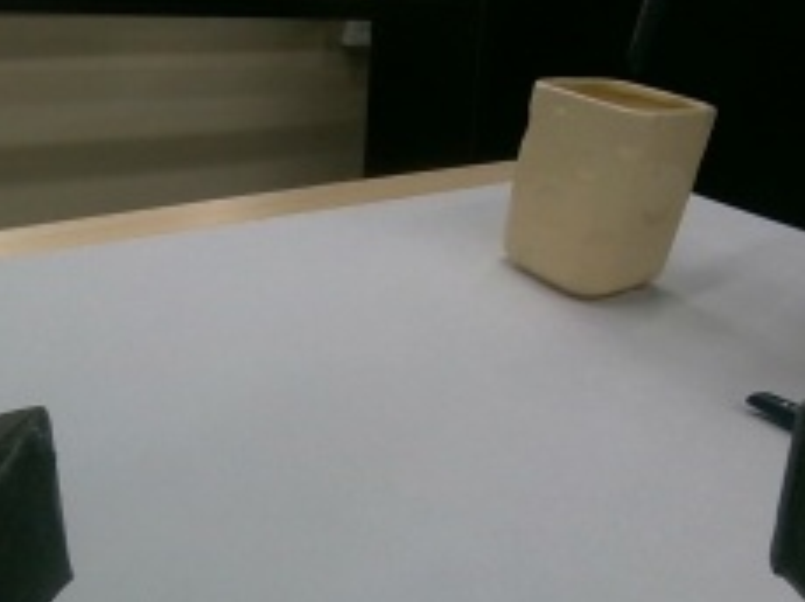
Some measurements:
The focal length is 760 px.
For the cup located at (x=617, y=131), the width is 10 centimeters.
